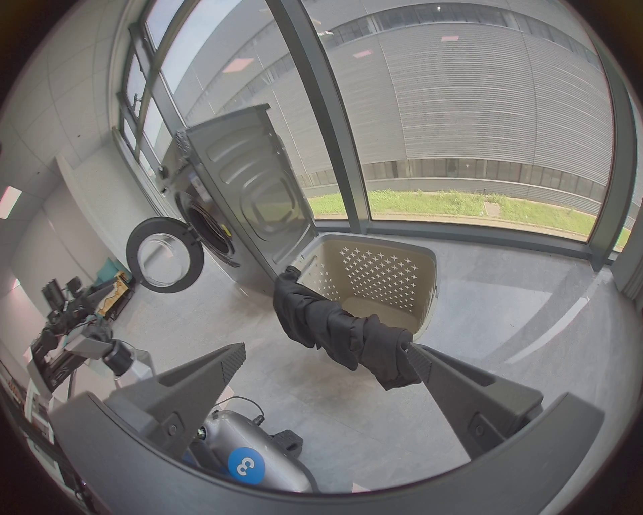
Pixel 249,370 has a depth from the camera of 65.4cm.
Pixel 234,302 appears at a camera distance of 101.1cm.
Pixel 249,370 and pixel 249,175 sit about 80.2cm from each other.
